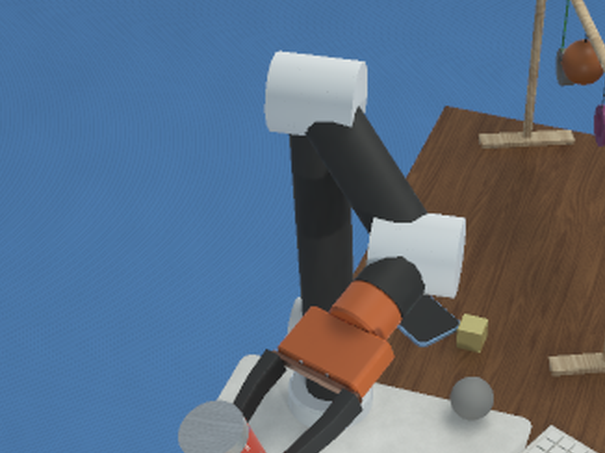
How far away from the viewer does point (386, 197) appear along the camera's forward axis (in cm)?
131.8

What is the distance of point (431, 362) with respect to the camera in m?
1.750

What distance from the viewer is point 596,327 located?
70.75 inches

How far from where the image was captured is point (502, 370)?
1734 mm

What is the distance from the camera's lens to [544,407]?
167.5cm

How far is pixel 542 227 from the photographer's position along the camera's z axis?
1984 millimetres

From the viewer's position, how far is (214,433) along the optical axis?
1169 millimetres
